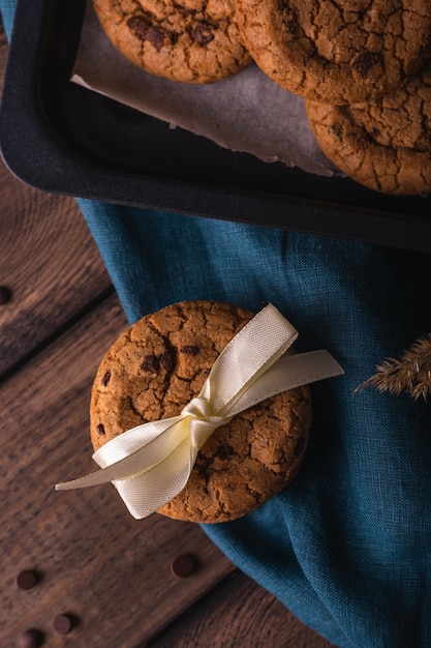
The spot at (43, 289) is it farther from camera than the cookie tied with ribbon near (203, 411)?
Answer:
Yes.
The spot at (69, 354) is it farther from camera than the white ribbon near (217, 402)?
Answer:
Yes.
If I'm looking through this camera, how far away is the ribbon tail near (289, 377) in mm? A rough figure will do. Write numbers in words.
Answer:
Four hundred two millimetres.
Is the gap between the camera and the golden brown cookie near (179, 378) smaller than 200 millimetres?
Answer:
No.
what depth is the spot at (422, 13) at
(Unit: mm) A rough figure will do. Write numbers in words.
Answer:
Three hundred seventy-eight millimetres.
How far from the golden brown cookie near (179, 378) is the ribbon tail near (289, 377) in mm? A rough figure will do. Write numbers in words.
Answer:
Forty millimetres.
